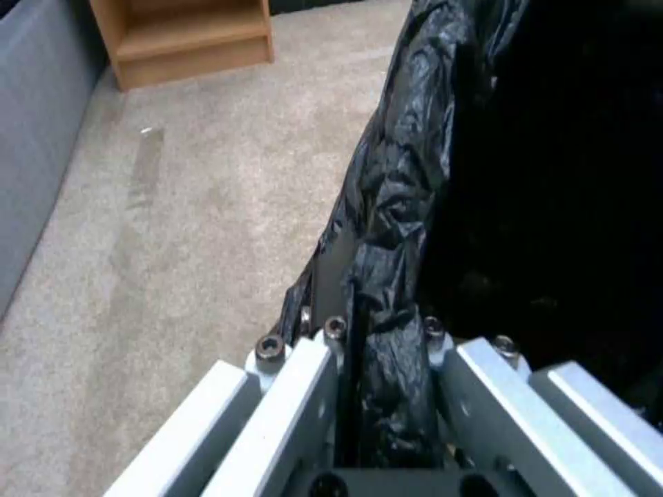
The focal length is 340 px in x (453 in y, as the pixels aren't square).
<question>From the camera's point of view, is the spot at pixel (509, 409) or the spot at pixel (70, 313) farther away?</question>
<answer>the spot at pixel (70, 313)</answer>
<question>What's the additional depth of the spot at pixel (214, 261) compared with the spot at pixel (197, 344)?</question>
<answer>Estimated 8.1 cm.</answer>
<question>How far away does the spot at pixel (268, 141) sit from the point where this was shot?</question>
<answer>Approximately 67.6 cm.</answer>
<question>Where along the depth axis is the spot at pixel (52, 50), counting from the camera?</question>
<answer>Around 66.6 cm.</answer>
<question>the depth at the spot at pixel (465, 405)?</question>
<answer>8.4 cm.</answer>
<question>Please estimate how far the spot at pixel (268, 141) lies from the spot at pixel (52, 50).</question>
<answer>About 45.2 cm, straight-line.</answer>
